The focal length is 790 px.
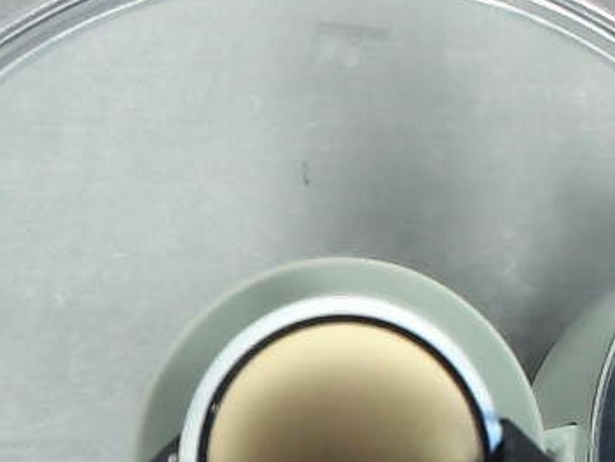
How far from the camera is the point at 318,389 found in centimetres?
11.1

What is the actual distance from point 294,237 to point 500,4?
28.6 cm

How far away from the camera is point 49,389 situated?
0.437 m

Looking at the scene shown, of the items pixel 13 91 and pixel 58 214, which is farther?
pixel 13 91

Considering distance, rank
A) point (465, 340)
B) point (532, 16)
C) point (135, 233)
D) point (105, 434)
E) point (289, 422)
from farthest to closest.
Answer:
point (135, 233)
point (105, 434)
point (532, 16)
point (465, 340)
point (289, 422)

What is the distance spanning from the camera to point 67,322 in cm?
45.1

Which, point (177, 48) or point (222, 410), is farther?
point (177, 48)

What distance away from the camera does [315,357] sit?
11.2 cm

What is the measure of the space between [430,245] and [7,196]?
0.821 feet

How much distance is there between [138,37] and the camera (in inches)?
20.50

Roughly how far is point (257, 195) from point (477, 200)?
0.429 feet

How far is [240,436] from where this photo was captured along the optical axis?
0.109 meters

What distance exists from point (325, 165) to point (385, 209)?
46 mm

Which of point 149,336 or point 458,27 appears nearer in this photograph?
point 149,336

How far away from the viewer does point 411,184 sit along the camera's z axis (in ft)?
1.547

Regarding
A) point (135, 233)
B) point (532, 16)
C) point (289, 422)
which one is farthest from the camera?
point (135, 233)

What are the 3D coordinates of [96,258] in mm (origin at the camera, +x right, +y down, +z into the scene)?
(-121, 16, 465)

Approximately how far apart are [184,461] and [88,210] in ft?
1.259

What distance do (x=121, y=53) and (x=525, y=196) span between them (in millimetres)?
268

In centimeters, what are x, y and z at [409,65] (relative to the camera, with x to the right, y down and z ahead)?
(6.5, -10.4, 50.2)

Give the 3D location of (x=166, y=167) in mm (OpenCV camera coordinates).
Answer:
(-84, -38, 485)

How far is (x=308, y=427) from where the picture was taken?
0.109 meters

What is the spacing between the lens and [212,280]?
45.6 cm
